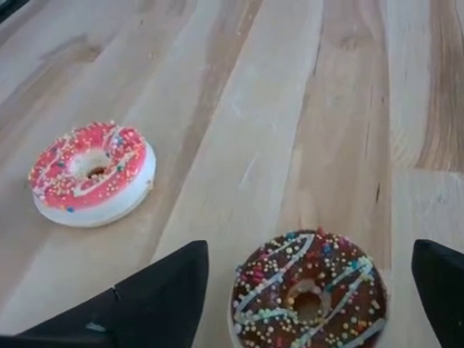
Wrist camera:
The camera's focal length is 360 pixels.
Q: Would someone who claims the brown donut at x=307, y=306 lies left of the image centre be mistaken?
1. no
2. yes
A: 2
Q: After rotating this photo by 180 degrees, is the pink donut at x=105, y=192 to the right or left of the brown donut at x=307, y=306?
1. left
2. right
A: 2
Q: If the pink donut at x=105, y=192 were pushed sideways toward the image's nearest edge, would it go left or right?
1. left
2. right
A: 1
